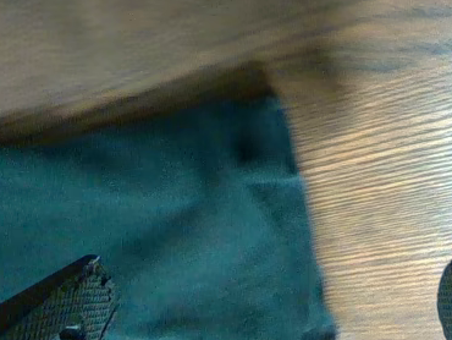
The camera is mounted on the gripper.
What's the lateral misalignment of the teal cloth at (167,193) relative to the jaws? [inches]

left 1.7

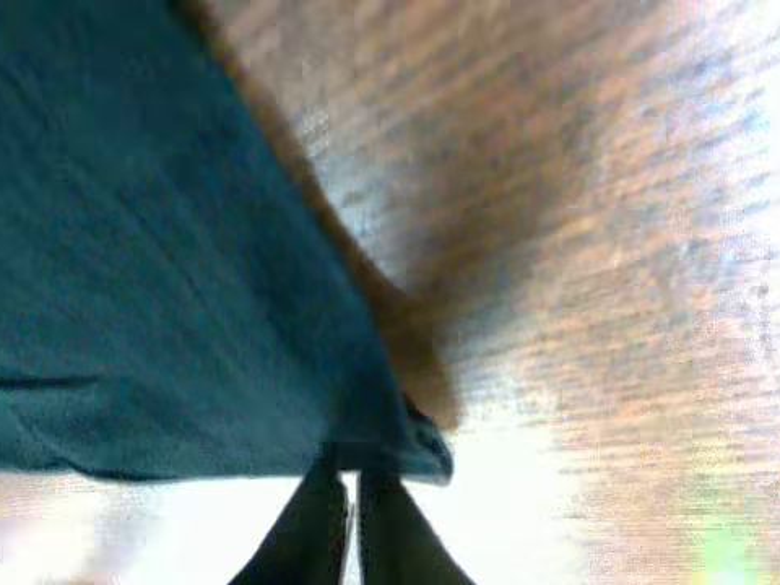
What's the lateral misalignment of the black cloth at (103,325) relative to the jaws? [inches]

left 1.6

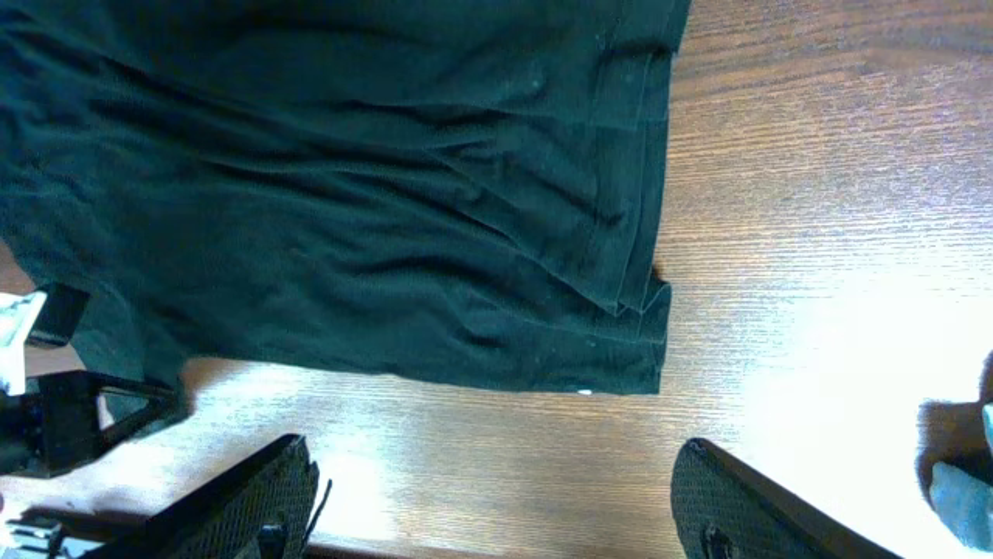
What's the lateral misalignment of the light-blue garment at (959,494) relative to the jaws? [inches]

right 9.0

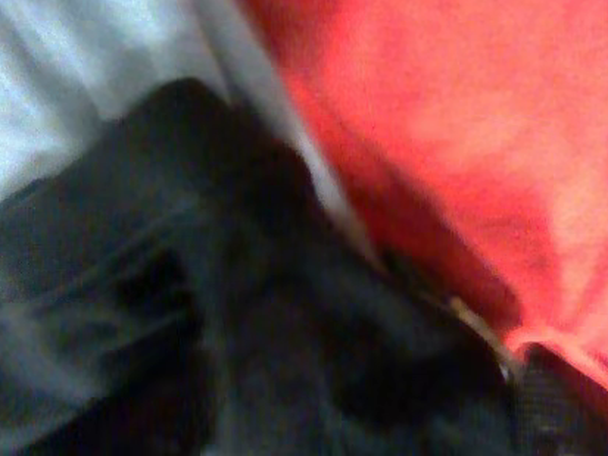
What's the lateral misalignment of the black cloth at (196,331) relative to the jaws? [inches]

left 1.3

